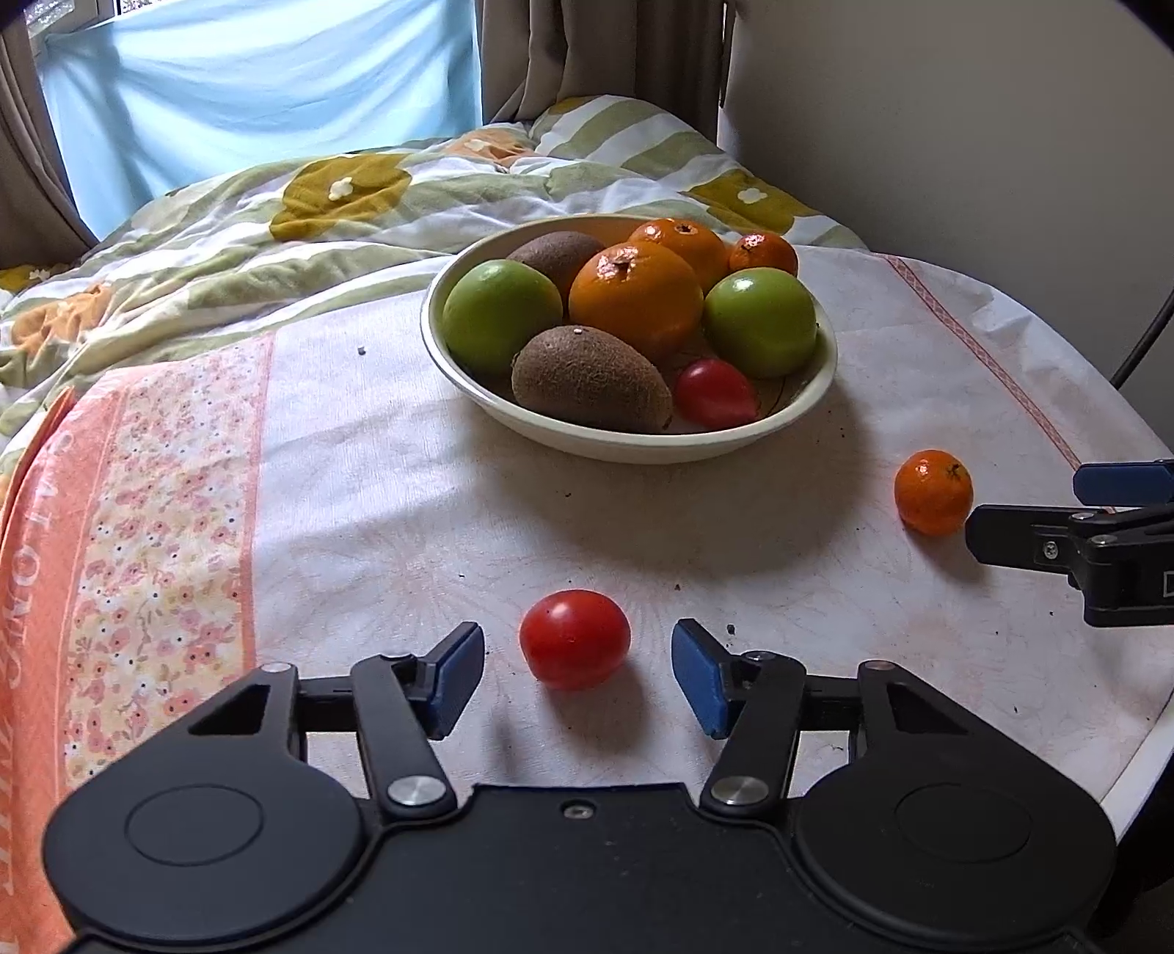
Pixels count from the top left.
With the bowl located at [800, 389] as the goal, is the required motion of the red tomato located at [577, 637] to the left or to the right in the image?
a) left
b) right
b

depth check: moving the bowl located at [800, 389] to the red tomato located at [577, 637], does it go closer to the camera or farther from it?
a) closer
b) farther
a

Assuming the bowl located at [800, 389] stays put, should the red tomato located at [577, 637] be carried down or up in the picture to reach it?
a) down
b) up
b

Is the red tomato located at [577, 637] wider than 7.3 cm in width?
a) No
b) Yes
a

